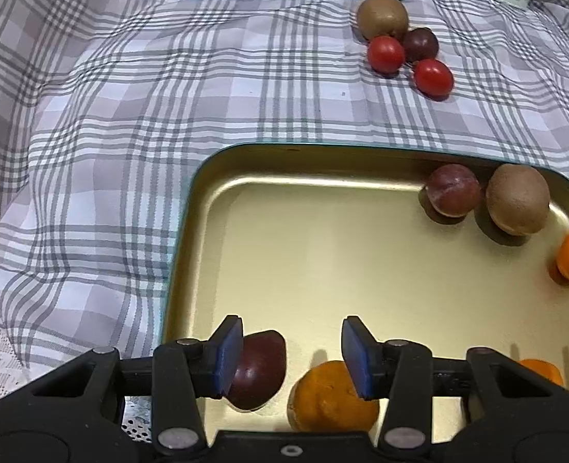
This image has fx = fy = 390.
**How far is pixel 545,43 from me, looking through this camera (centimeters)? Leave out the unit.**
38.5

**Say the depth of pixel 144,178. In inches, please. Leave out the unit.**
10.2

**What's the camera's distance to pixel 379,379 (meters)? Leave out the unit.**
0.098

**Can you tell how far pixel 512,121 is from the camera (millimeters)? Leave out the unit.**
299

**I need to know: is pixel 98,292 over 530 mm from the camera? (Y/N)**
N.

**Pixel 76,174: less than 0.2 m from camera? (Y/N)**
N.

